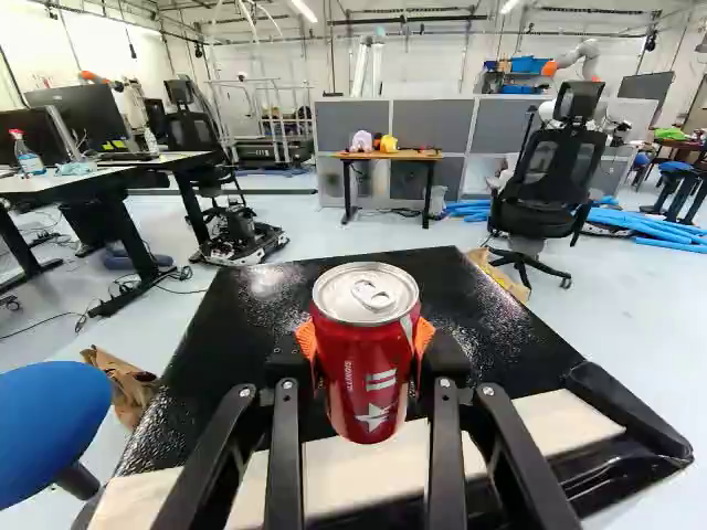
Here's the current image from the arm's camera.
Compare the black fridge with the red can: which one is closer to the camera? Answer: the red can
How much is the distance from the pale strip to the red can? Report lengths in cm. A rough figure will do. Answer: about 21 cm
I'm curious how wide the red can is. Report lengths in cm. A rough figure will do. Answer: about 5 cm
